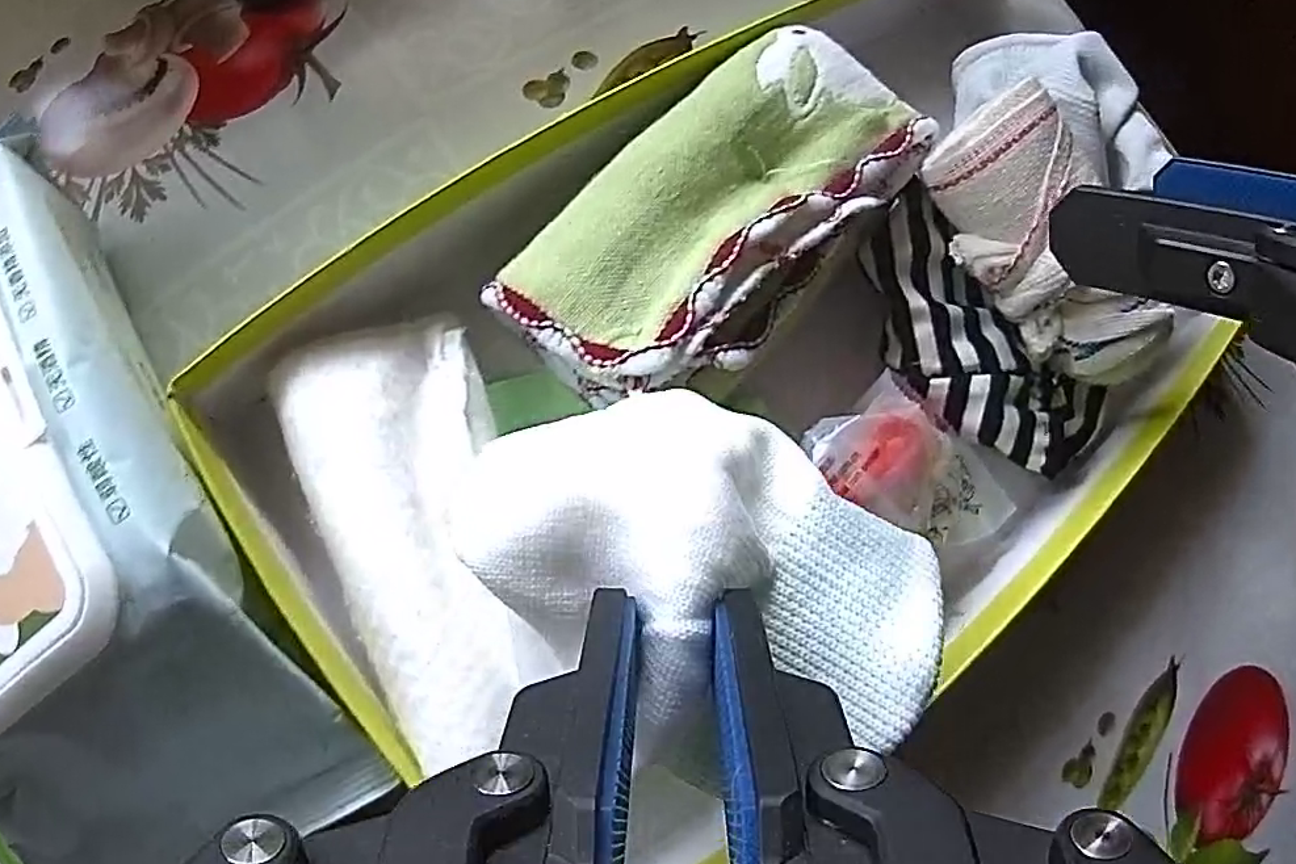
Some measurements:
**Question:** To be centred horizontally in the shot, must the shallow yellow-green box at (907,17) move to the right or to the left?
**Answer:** Left.

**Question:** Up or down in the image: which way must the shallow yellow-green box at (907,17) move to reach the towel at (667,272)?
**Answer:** Down.

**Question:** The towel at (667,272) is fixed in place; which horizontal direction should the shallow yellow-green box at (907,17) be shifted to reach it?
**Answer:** Left.

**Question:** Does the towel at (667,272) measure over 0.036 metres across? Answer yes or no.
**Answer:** Yes.

